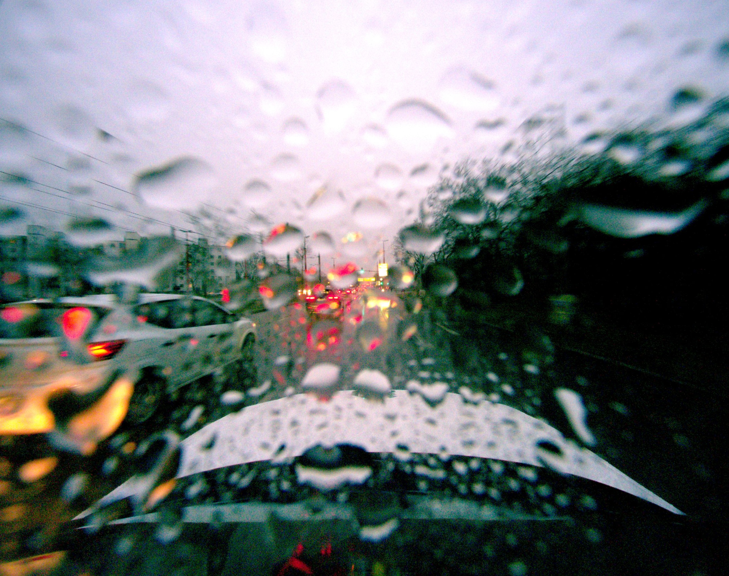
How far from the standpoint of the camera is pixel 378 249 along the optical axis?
65007 mm

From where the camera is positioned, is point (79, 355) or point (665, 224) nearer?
point (79, 355)

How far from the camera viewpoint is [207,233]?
45.7 ft

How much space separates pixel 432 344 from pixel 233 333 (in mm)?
5010

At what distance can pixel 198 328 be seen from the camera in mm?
4021

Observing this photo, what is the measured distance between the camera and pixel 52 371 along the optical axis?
2213 millimetres

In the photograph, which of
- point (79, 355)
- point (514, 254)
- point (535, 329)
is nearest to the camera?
point (79, 355)

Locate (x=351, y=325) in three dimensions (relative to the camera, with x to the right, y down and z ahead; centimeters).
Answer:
(-90, 196, 1385)

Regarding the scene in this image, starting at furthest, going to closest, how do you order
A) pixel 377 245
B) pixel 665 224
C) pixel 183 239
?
pixel 377 245, pixel 183 239, pixel 665 224

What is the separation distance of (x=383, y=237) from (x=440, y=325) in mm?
55198

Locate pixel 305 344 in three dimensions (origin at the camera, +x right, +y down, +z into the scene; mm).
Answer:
(-3179, 2848, 13599)

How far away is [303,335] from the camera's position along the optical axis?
13542 mm

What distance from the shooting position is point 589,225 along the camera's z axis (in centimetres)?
1480

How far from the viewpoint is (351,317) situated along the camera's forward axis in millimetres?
13947

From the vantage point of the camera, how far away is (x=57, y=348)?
229cm

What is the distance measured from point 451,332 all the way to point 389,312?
184 feet

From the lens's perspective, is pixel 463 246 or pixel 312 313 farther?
pixel 463 246

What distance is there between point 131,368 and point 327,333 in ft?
35.8

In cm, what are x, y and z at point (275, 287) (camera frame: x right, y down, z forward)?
(-980, 12, 2846)

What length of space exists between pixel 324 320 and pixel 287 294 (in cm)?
1639

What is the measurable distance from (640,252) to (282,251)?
87.4 ft

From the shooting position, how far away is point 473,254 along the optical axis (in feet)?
77.9
